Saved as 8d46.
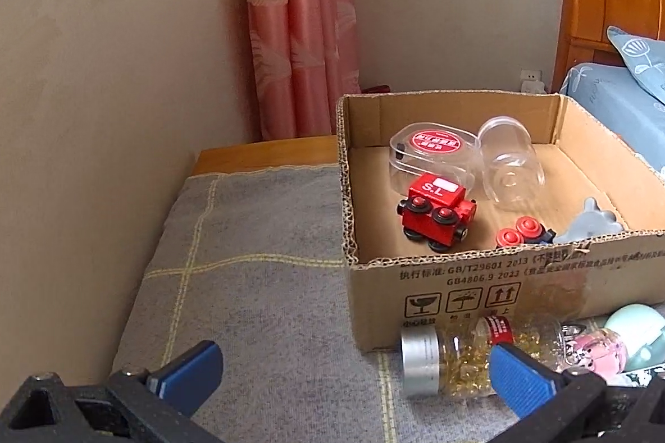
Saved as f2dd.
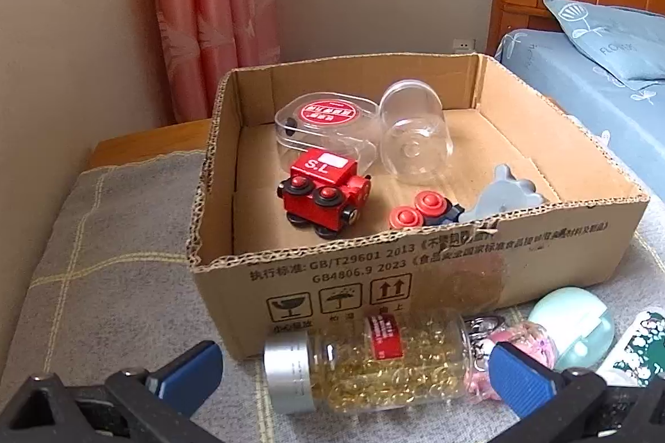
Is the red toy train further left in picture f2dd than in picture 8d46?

yes

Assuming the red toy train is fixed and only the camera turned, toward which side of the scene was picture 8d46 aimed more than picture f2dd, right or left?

left

